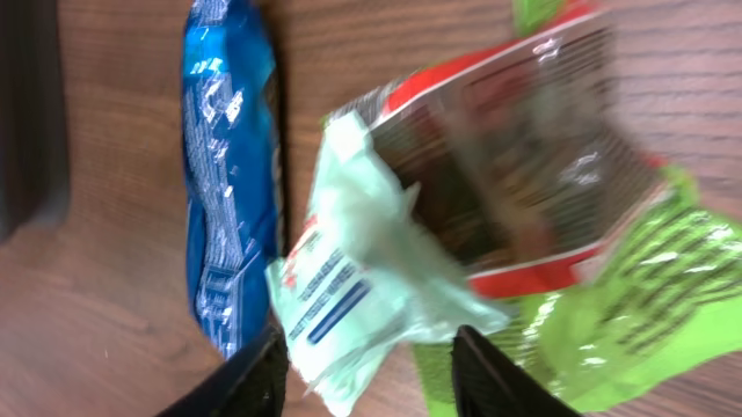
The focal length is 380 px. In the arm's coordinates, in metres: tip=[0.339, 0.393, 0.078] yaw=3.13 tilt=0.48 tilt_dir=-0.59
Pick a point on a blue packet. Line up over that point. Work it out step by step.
Blue packet: pixel (230, 133)
Going straight down, the gripper lands at: (443, 253)
Error right in the picture ≈ -0.091 m
Error up in the picture ≈ 0.053 m
Picture right, in the arm's axes = (cos(yaw), sin(yaw)) = (cos(3.13), sin(3.13)) = (-1.000, 0.012)
Picture up, in the arm's axes = (-sin(yaw), cos(yaw)) = (-0.012, -1.000)
Move = error right × picture right + error up × picture up = -0.091 × (-1.000, 0.012) + 0.053 × (-0.012, -1.000) = (0.090, -0.054) m
Goal = tip + move = (0.339, 0.393) + (0.090, -0.054) = (0.429, 0.339) m
Distance to move = √(0.090² + (-0.054)²) = 0.105 m
Lined up before moving (within 0.02 m)? 0.105 ≥ 0.02, so no
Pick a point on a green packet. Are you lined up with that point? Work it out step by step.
Green packet: pixel (676, 277)
Going straight down, the gripper lands at: (443, 253)
Error right in the picture ≈ 0.084 m
Error up in the picture ≈ 0.004 m
Picture right, in the arm's axes = (cos(yaw), sin(yaw)) = (cos(3.13), sin(3.13)) = (-1.000, 0.012)
Picture up, in the arm's axes = (-sin(yaw), cos(yaw)) = (-0.012, -1.000)
Move = error right × picture right + error up × picture up = 0.084 × (-1.000, 0.012) + 0.004 × (-0.012, -1.000) = (-0.084, -0.003) m
Goal = tip + move = (0.339, 0.393) + (-0.084, -0.003) = (0.255, 0.390) m
Distance to move = √((-0.084)² + (-0.003)²) = 0.084 m
Lined up (within 0.02 m)? 0.084 ≥ 0.02, so no
